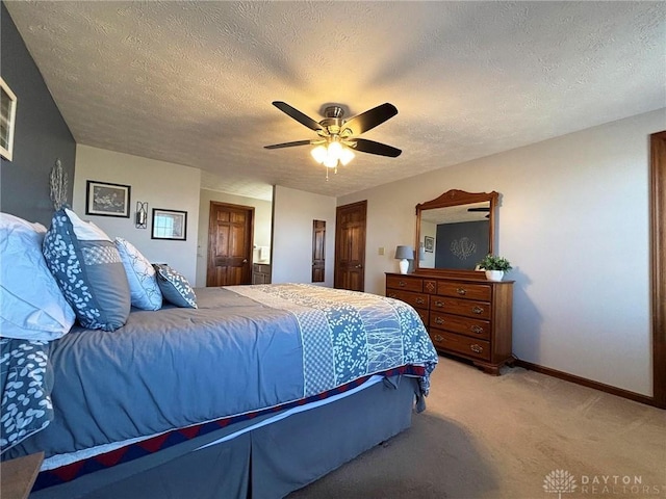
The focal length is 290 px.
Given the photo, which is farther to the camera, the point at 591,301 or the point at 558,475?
the point at 591,301

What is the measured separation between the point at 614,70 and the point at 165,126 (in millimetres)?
3591

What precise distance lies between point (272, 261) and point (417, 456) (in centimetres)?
389

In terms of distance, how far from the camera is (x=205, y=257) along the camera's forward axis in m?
5.67

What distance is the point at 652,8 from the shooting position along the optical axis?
1.43m

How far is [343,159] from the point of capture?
244 centimetres

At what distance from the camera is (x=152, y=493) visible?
104 cm

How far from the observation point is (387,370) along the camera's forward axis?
1.62 meters

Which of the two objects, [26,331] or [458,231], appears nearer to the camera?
[26,331]

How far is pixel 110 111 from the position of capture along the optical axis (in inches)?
101

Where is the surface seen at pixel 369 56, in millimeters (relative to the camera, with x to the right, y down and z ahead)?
(230, -1202, 1787)

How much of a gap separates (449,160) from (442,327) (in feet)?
6.72

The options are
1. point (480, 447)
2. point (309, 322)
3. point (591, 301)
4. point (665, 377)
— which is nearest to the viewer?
point (309, 322)

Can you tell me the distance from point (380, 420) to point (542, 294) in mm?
2340

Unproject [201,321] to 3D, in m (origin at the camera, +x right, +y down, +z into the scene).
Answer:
(-0.55, 0.30, 1.21)

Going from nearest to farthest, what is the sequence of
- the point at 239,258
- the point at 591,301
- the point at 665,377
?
the point at 665,377
the point at 591,301
the point at 239,258

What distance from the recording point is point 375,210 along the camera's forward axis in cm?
495

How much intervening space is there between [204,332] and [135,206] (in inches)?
134

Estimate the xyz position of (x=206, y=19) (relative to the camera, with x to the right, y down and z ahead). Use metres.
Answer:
(-0.68, -1.24, 1.54)

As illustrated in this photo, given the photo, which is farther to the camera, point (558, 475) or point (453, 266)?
point (453, 266)

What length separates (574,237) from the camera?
2740mm

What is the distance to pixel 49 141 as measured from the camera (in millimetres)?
2398

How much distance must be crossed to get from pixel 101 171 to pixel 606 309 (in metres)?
5.51
